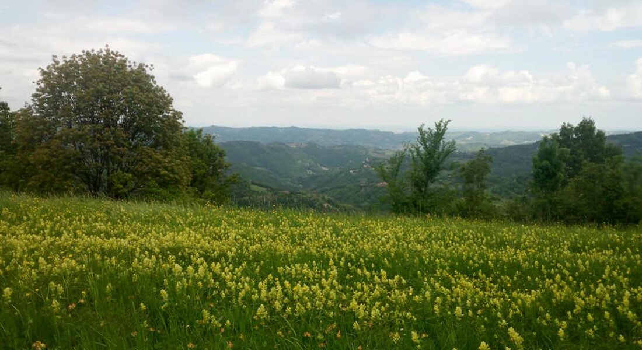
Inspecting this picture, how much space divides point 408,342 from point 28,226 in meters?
9.33

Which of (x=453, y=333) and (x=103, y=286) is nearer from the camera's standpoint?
(x=453, y=333)

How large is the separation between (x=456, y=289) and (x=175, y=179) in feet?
96.2

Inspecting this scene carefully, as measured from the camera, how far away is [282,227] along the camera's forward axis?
10570mm

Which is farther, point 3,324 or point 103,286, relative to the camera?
point 103,286

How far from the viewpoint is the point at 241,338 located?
4168mm

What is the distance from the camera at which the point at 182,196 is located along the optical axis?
30750 mm

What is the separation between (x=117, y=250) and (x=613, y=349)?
7590mm

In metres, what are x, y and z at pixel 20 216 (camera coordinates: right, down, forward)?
(-8.13, 1.11, 10.34)

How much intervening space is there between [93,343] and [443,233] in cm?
899

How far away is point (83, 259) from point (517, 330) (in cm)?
658

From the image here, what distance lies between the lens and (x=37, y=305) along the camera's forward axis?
4.89 m

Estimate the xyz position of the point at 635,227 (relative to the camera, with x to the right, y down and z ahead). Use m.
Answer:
(11.22, 1.88, 13.62)

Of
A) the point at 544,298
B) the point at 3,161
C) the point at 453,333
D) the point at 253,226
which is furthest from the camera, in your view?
the point at 3,161

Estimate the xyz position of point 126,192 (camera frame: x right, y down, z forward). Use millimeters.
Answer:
(-14711, 1349, 28969)

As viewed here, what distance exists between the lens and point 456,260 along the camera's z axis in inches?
295

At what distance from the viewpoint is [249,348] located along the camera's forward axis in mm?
4070

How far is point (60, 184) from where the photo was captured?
27.0 metres

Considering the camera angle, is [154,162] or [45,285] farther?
[154,162]

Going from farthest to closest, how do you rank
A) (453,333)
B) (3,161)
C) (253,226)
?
(3,161) > (253,226) > (453,333)

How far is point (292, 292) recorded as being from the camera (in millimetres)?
5504

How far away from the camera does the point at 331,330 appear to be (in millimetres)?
4422

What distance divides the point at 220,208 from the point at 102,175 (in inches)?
825
